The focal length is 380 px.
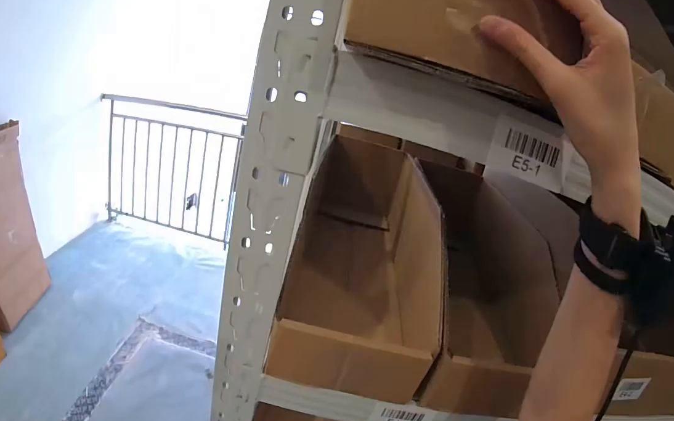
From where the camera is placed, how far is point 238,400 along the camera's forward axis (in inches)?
14.59

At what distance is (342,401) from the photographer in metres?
0.359

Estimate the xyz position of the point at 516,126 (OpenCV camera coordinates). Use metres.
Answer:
(0.133, -0.062, 0.252)

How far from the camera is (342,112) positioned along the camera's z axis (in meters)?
0.256

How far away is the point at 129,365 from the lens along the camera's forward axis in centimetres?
175.4

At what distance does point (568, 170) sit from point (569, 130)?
0.278 ft

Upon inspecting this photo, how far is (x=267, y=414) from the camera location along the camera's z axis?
633mm

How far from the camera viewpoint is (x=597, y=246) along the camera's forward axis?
20.0 cm

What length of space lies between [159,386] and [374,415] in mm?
1694

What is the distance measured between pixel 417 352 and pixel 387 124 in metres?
0.201

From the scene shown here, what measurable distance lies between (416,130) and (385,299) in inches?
12.73

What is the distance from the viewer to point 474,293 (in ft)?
2.085

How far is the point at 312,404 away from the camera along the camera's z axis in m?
0.360

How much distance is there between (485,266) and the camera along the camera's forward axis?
65.9 cm

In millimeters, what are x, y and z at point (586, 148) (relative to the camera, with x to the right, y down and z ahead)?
(147, -38, 184)

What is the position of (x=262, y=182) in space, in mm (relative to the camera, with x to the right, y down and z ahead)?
(-55, -21, 280)
